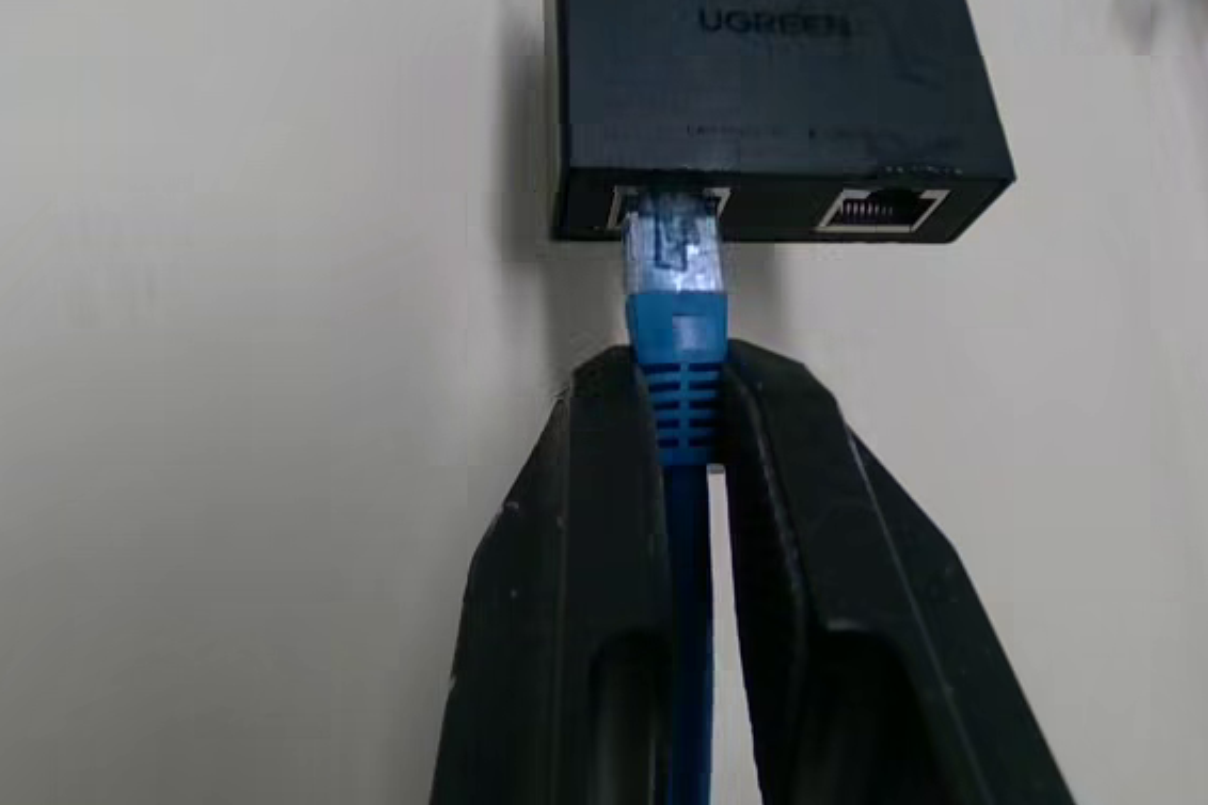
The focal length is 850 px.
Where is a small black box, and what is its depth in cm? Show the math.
Location: (771, 54)
Endpoints: (548, 64), (983, 69)
Apparent span = sqrt((983 - 548)^2 + (69 - 64)^2) = 435 px
Actual span ≈ 5.5 cm
Distance = focal length * actual span / apparent span = 850 * 5.5 / 435 = 10.7 cm
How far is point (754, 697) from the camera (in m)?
0.071
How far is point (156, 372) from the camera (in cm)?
11.1
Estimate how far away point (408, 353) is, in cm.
12.8
